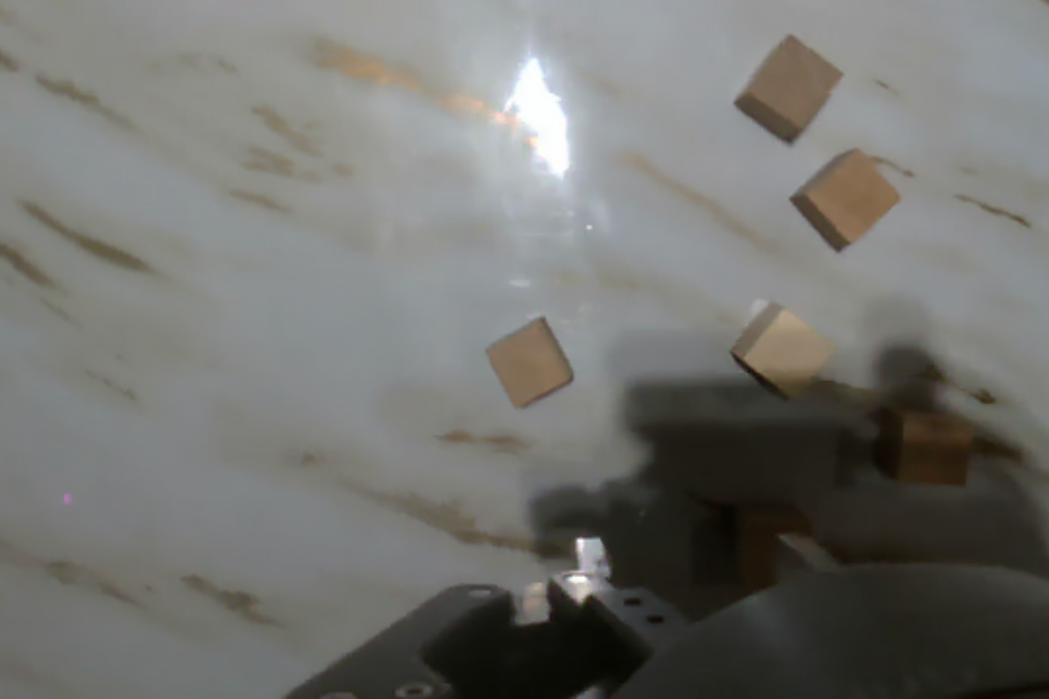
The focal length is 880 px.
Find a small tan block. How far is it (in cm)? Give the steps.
Pixel: (527, 358)
Endpoints: (513, 332), (547, 395)
Size in pixels = sqrt((547 - 513)^2 + (395 - 332)^2) = 72 px
Real size: about 3.3 cm
Depth = focal length * real size / size in pixels = 880 * 3.3 / 72 = 40.3 cm
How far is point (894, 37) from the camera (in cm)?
40.1
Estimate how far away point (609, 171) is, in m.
0.41
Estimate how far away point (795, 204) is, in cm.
41.0
